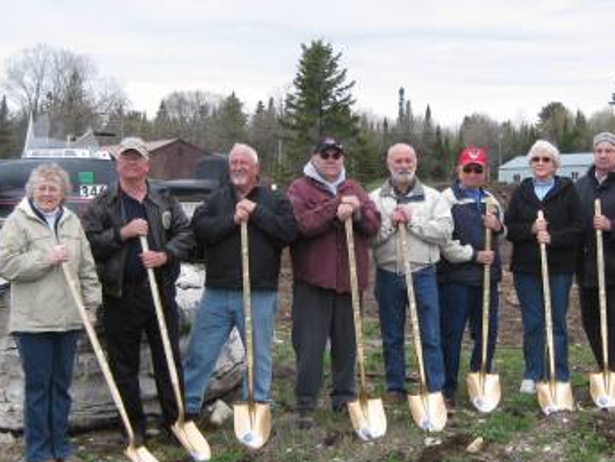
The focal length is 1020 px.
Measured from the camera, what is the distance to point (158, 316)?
7.32 metres

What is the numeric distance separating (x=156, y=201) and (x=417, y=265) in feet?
6.89

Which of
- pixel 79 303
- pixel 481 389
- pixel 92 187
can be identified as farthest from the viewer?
pixel 92 187

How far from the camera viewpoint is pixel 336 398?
820cm

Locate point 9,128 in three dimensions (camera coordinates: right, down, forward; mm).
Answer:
(-20499, -7045, 71769)

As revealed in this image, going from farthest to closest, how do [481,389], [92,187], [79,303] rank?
1. [92,187]
2. [481,389]
3. [79,303]

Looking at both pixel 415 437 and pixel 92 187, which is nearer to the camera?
pixel 415 437

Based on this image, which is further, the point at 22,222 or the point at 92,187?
the point at 92,187

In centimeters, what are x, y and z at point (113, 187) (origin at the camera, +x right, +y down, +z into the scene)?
(-142, -32, 756)

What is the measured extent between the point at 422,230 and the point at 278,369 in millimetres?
2599

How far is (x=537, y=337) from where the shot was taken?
8.61 meters

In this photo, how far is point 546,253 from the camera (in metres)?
8.31

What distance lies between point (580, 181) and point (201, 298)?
3.35m

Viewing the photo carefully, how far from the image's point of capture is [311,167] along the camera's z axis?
7.89 metres

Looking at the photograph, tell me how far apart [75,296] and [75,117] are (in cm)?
6615

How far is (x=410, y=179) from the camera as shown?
809 centimetres

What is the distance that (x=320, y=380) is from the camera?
26.4ft

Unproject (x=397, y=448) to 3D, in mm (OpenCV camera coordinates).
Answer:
(652, 1569, 7300)

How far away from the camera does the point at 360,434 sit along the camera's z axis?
7.52 meters

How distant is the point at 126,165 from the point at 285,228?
1233 mm

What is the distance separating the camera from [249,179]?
7.67 meters

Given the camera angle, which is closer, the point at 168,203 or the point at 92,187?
the point at 168,203

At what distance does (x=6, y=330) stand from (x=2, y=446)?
972 mm
